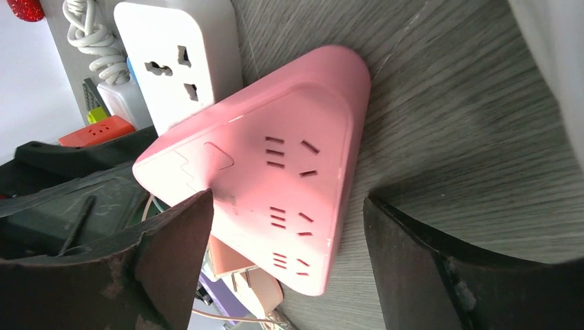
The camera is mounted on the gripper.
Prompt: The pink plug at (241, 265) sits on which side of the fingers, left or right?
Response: left

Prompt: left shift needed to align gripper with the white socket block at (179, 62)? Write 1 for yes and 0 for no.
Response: 1

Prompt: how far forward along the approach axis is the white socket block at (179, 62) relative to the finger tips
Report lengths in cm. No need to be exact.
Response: 5 centimetres

